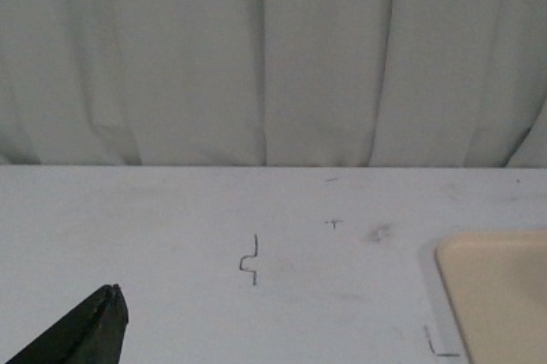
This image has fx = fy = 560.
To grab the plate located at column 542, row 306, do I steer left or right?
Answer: Right.
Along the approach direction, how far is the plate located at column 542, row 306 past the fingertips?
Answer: Approx. 26.1 centimeters.
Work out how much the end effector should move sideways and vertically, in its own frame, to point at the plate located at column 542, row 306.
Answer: Right by 19.8 centimeters; down by 25.2 centimeters.
